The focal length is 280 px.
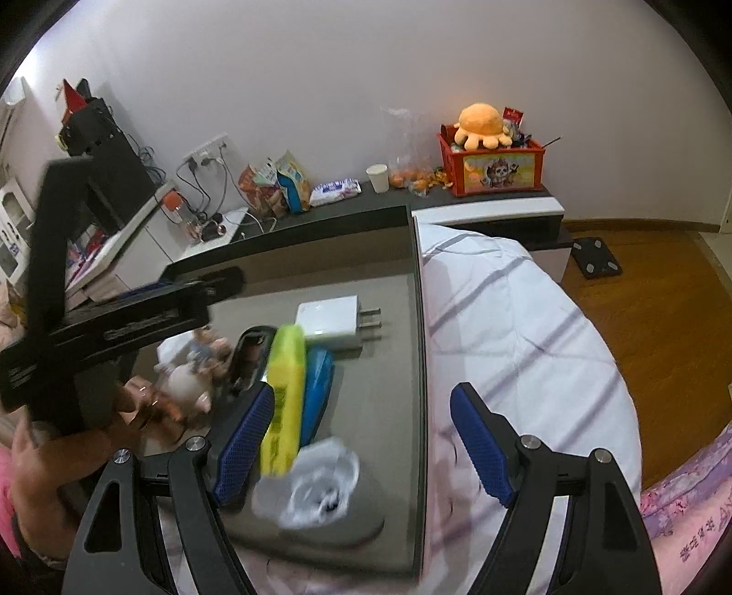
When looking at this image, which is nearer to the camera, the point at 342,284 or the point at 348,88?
the point at 342,284

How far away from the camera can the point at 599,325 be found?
0.806 meters

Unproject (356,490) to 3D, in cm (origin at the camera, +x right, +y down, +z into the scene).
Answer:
(-0.2, 7.4, 10.2)

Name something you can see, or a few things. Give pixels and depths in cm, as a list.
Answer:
- white charger (330, 321): 20.0 cm
- striped white cover (526, 330): 17.6 cm
- yellow highlighter (284, 389): 16.2 cm
- blurred white holder (316, 485): 11.6 cm

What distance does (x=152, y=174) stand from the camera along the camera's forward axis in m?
0.901

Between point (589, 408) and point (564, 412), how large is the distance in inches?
0.79

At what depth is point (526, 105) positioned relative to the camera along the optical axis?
0.694m

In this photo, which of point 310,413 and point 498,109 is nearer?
point 310,413

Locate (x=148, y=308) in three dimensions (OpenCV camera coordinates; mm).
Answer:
(-92, -2, 96)

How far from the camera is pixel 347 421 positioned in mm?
174

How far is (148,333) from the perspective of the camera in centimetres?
9.6

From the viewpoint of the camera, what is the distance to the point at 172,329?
0.349 feet

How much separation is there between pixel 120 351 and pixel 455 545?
0.190 meters

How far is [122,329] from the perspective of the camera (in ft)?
0.279

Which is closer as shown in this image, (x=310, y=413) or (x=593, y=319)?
(x=310, y=413)

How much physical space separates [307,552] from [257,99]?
1.162 m

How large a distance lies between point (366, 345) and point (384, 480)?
9.7cm

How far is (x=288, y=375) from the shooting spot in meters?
0.166
